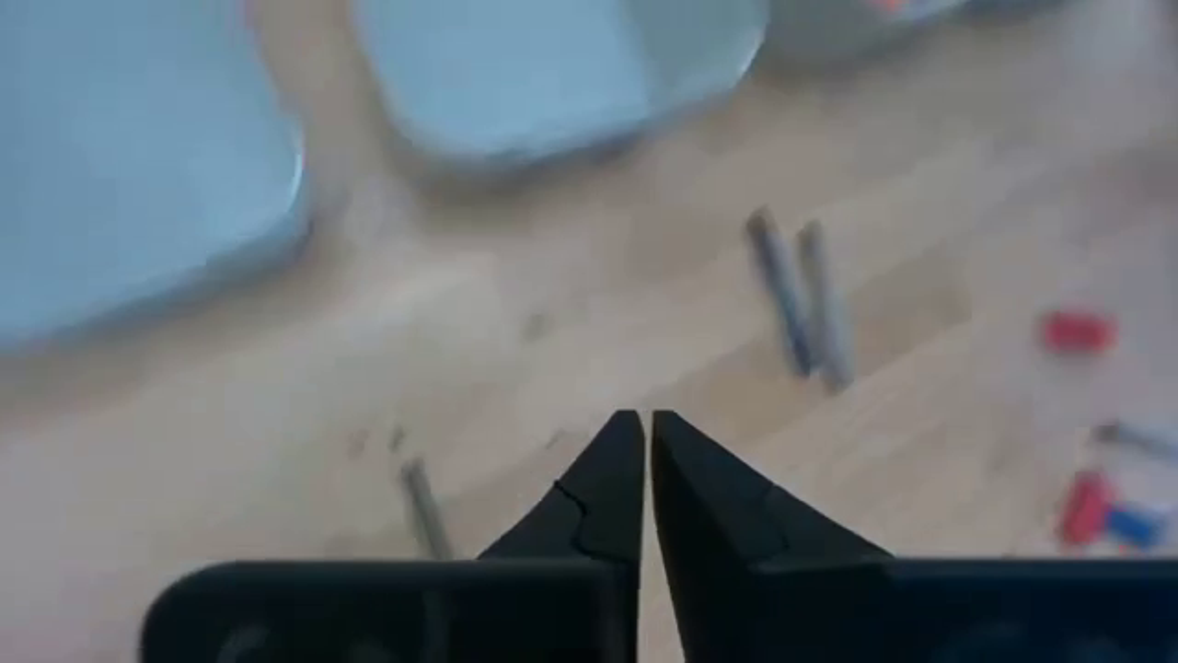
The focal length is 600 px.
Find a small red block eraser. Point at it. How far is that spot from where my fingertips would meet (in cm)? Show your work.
Where the fingertips would meet: at (648, 441), depth ~ 11.0 cm
Small red block eraser: at (1090, 496), depth ~ 37.1 cm
Forward = object depth - fingertip depth = 37.1 - 11.0 = 26.1 cm
Right of the fingertips ~ 30.3 cm
Down from the fingertips ~ 8.1 cm
Distance = sqrt(forward**2 + right**2 + down**2) = sqrt(26.1**2 + 30.3**2 + 8.1**2) = 40.8 cm
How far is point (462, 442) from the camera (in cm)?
25.9
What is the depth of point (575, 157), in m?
0.27
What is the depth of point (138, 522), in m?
0.22
